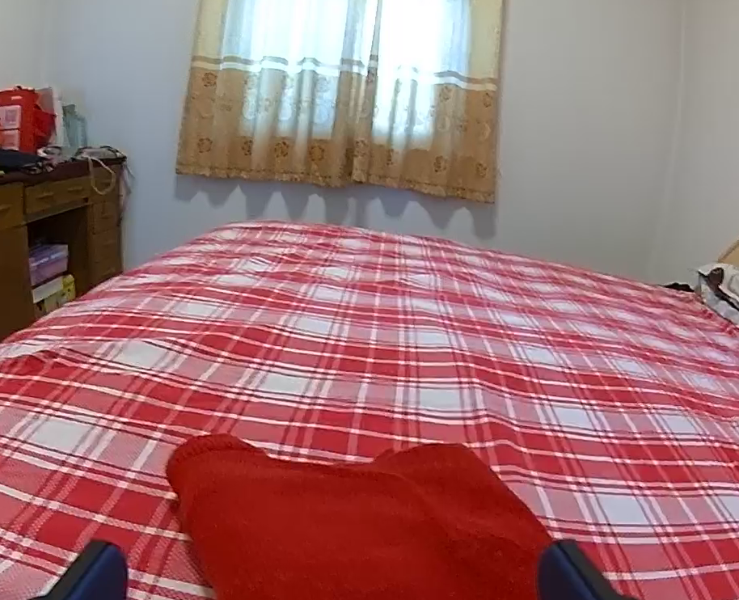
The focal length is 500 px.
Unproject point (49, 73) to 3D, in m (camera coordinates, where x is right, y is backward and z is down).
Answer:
(-1.571, -1.981, -1.277)

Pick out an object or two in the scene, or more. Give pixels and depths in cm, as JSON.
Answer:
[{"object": "bed", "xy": [424, 352], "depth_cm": 57.9}]

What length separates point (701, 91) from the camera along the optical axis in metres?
1.817

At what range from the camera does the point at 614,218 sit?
2.095 meters

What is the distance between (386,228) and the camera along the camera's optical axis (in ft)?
7.077

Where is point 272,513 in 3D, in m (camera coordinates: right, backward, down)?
(-0.052, -0.242, 0.113)

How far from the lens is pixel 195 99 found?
1.982 meters

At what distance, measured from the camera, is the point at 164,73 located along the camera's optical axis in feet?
6.576

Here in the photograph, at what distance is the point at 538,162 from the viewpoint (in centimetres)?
205.6

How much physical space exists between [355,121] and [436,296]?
4.587 ft

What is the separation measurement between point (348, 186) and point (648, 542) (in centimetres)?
196.7

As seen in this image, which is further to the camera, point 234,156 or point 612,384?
point 234,156

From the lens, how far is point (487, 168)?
202.5cm

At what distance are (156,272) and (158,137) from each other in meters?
1.614

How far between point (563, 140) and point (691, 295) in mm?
958

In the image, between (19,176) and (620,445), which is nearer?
(620,445)

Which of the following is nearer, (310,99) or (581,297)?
(581,297)

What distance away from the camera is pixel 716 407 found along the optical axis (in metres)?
0.547
